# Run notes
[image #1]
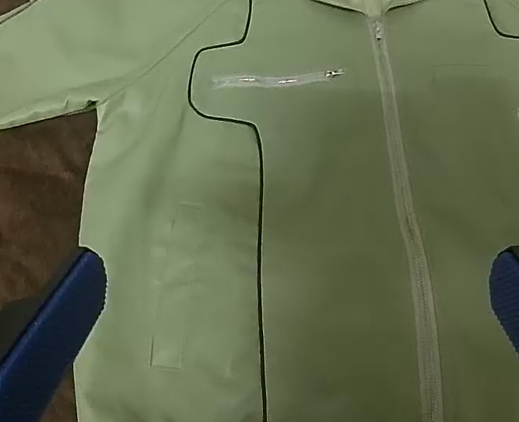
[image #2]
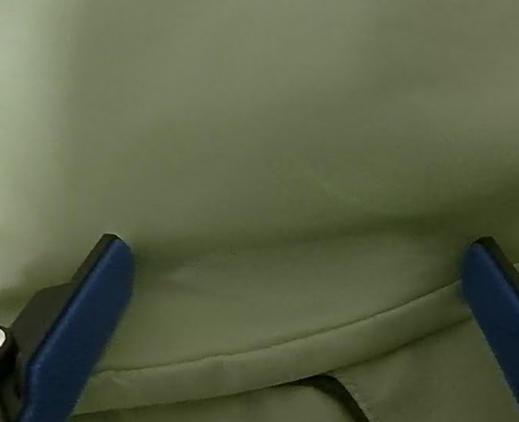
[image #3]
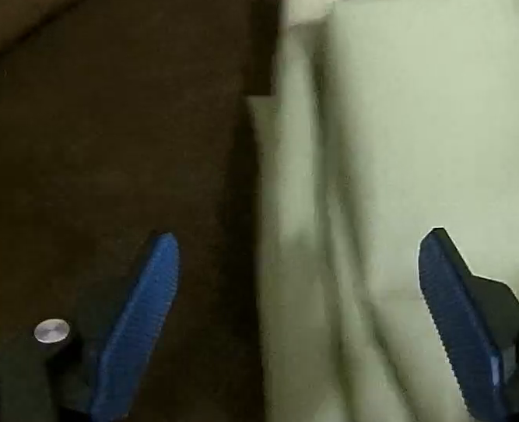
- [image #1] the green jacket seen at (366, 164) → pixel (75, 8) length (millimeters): 369
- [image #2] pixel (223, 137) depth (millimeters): 107
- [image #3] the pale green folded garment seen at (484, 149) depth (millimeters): 194
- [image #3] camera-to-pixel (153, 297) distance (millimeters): 105
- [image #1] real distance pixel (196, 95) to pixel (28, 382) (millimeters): 385
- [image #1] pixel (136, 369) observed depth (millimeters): 332
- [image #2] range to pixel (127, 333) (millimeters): 105
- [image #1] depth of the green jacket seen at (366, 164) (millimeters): 396
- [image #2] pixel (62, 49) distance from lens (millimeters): 116
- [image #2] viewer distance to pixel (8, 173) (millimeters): 109
